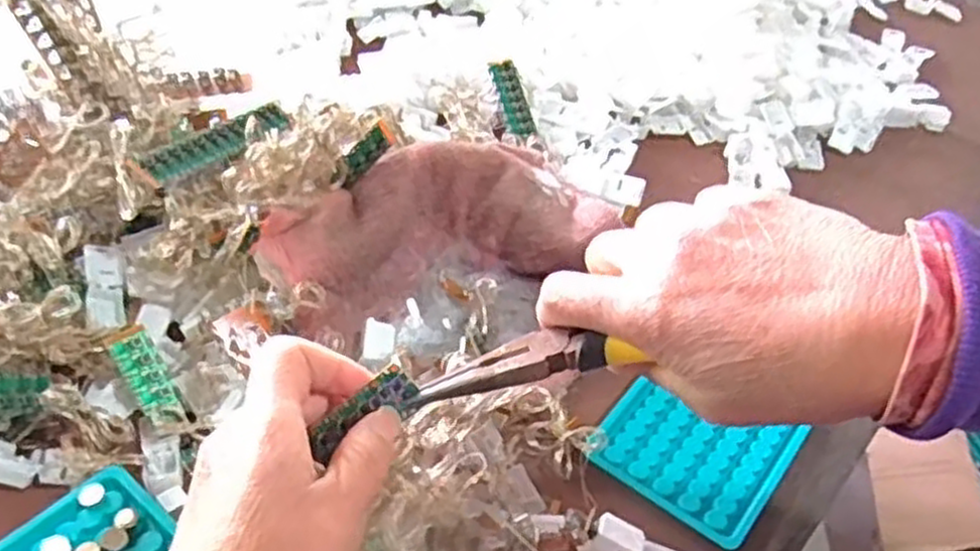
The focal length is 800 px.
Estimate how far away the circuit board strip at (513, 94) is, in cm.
60.9
